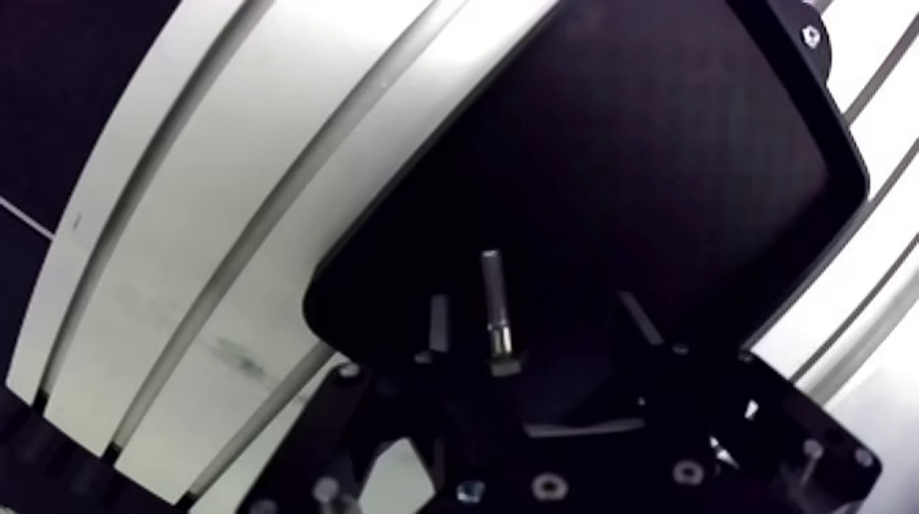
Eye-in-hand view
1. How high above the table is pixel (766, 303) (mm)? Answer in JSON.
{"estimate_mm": 17}
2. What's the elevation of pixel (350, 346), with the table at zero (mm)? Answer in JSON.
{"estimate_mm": 16}
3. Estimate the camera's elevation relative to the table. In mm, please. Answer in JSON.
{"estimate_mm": 177}
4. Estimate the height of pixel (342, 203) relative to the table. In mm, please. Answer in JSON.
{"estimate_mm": 0}
